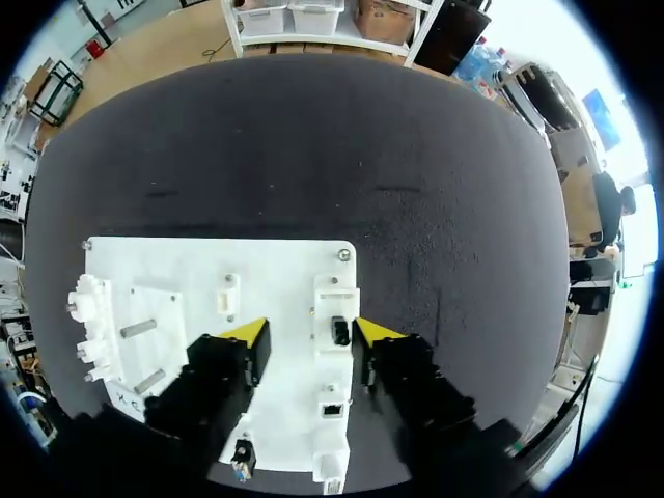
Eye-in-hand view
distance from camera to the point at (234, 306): 5.8 inches
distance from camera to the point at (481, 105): 8.0 inches
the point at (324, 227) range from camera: 6.7 inches
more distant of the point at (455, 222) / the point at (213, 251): the point at (455, 222)
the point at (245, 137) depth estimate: 6.8 inches
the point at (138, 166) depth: 6.4 inches
